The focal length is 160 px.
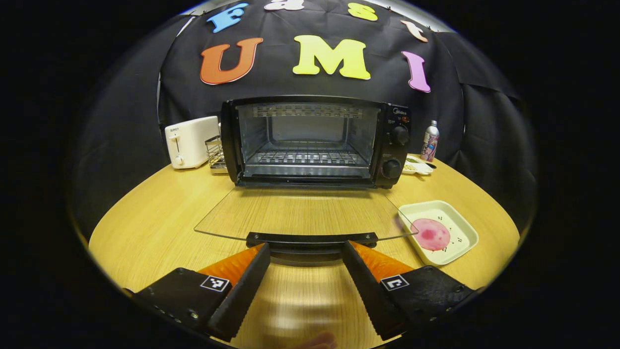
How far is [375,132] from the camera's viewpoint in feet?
0.803

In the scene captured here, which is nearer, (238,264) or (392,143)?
(238,264)

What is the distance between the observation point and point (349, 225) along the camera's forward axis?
21.6 centimetres

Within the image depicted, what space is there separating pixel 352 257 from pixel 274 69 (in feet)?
2.251

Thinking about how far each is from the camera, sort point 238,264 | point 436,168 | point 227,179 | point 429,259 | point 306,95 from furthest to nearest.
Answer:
point 436,168, point 227,179, point 306,95, point 429,259, point 238,264

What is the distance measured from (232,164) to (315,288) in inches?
9.98

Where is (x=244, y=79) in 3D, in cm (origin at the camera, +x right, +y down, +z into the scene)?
(-25.6, -43.3, 48.7)

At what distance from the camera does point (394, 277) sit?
0.212 feet

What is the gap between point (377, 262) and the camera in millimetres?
95

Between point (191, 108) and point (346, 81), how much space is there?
677mm

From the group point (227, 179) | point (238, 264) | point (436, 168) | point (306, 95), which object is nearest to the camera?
point (238, 264)

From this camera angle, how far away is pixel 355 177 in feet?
0.925

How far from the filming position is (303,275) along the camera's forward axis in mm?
140

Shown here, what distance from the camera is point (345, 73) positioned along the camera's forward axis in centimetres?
50.8

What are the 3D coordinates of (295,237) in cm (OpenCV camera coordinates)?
(-1.5, 7.3, 15.0)

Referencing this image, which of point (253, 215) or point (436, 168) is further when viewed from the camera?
point (436, 168)

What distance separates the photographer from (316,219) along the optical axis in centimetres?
22.9

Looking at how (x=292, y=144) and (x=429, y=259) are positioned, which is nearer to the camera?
(x=429, y=259)

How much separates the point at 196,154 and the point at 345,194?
40.6 cm

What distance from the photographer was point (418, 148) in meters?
0.646

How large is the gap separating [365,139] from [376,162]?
0.064 metres

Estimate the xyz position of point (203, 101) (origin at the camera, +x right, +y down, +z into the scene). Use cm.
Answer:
(-45.5, -36.1, 49.7)

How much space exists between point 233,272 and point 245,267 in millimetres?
12
